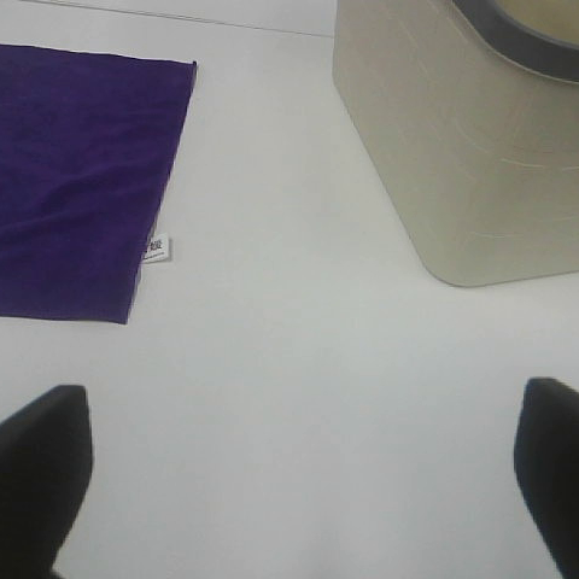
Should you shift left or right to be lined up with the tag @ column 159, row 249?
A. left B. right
A. left
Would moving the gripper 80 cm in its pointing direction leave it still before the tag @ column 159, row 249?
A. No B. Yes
A. No
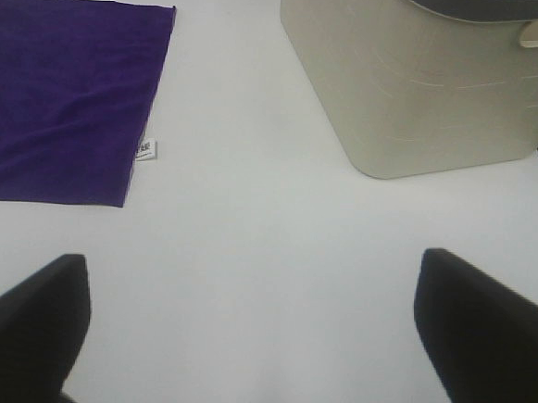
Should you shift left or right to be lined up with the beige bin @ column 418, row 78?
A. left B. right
B. right
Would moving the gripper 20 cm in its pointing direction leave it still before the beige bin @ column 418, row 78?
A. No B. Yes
B. Yes
